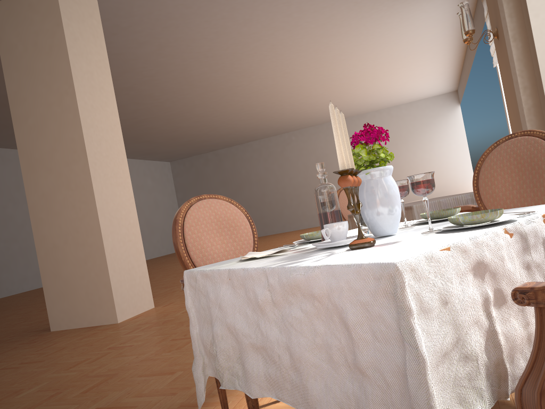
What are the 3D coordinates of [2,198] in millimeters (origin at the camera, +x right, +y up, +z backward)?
(-7287, 321, -12757)

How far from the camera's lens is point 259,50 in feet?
30.2

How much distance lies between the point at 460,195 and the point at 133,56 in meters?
6.75

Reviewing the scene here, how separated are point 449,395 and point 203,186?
20278 mm

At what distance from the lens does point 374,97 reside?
15.6 m

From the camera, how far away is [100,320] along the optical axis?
16.0 feet

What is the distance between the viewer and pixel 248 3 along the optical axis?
7.15 metres

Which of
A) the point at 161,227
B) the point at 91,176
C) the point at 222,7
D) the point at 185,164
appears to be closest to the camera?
the point at 91,176

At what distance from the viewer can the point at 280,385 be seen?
1.04 m

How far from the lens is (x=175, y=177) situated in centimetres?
2115

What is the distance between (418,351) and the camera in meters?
0.73

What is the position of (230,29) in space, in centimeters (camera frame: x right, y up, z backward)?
(-71, 305, -794)

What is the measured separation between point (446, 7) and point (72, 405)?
9.05 metres

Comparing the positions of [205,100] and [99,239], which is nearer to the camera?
[99,239]

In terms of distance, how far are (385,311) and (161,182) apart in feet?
66.1

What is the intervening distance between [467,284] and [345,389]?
30 centimetres

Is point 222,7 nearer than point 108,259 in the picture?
No

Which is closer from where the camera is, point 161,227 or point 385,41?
point 385,41

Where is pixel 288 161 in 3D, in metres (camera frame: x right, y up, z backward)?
(0.65, 2.00, -19.40)

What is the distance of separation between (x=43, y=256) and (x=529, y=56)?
5.00 m

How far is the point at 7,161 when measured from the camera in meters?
13.1

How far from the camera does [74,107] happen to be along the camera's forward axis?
485 centimetres

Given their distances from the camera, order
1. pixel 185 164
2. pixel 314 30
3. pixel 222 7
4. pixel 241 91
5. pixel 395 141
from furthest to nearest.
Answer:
1. pixel 185 164
2. pixel 395 141
3. pixel 241 91
4. pixel 314 30
5. pixel 222 7
